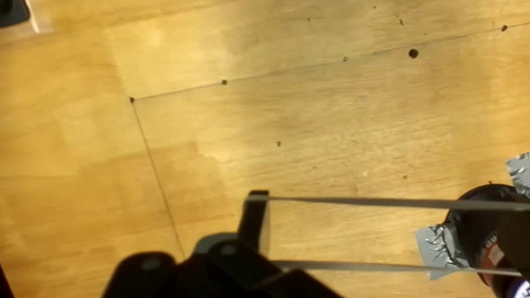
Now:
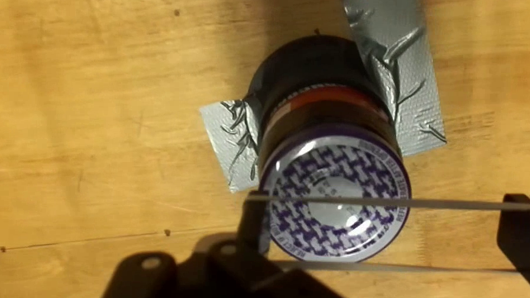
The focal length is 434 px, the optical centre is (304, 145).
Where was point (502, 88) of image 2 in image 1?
out of view
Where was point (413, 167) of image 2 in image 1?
out of view
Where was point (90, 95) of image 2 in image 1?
[346, 226]
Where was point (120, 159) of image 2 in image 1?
[359, 263]
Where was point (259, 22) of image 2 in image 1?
[454, 179]
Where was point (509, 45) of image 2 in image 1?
out of view
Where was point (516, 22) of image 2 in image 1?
out of view
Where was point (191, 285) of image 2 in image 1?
on the gripper
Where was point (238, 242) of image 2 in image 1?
on the gripper
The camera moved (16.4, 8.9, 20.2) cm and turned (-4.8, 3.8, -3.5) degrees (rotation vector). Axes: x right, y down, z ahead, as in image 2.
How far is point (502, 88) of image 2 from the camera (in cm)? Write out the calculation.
Match in image 1: out of view, so can't triangulate
Depth by eye: about 31.2 cm
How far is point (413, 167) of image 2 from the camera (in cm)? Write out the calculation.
Match in image 1: out of view, so can't triangulate
Depth by eye: about 33.5 cm
